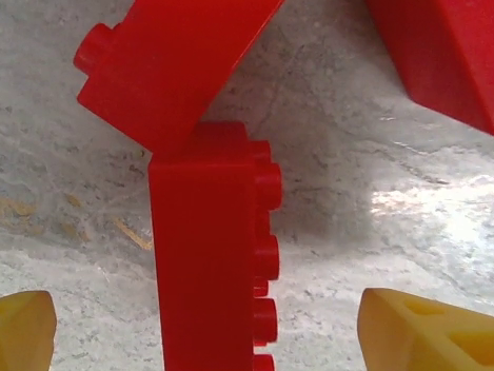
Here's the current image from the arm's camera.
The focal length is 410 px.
In image terms, the vertical direction the long red brick at (x=210, y=274) must move to reach the red block at (x=452, y=5) is up.
Carrying the long red brick at (x=210, y=274) to the red block at (x=452, y=5) means a horizontal move to the right in the frame.
